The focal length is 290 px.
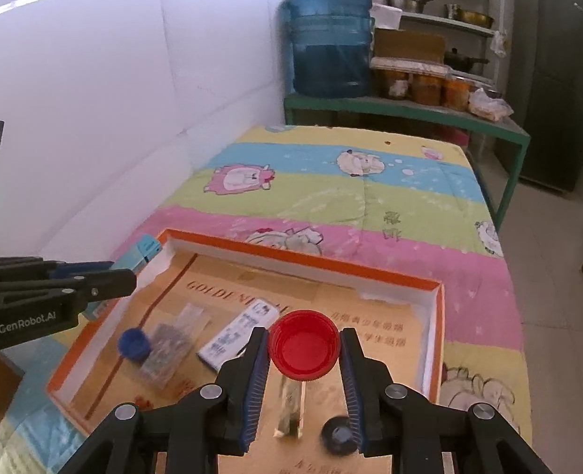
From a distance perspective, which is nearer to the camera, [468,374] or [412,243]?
[468,374]

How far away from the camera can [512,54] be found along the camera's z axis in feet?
3.88

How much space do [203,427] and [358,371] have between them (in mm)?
52

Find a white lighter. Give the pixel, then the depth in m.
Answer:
[239,336], 0.220 m

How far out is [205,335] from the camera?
0.24m

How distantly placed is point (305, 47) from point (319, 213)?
2.384ft

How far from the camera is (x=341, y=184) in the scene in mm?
429

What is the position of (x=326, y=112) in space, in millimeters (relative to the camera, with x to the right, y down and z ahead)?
(120, -455, 985)

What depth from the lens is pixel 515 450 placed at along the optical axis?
0.04 metres

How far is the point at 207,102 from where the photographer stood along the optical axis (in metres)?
0.52

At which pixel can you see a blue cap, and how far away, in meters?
(134, 344), 0.220 meters

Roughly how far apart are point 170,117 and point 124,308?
1.068 feet

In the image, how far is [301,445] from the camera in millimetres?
163

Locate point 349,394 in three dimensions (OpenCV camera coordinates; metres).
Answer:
(0.019, 0.052, 0.085)

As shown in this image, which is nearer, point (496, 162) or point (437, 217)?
point (437, 217)

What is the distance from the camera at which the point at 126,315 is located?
0.854 ft

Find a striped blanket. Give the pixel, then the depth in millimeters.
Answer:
(358,193), 405 millimeters

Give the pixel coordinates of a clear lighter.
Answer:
(173,342)

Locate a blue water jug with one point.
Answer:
[328, 44]

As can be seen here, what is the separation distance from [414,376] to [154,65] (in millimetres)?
523

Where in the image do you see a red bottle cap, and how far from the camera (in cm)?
(303, 344), 11.5 cm

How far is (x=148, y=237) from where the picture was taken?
0.21 m

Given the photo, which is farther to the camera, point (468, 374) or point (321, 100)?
point (321, 100)
